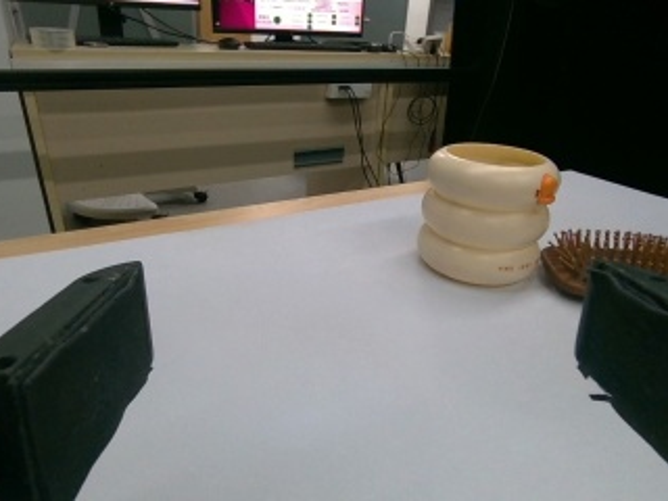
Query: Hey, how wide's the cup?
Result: 9.8 centimetres
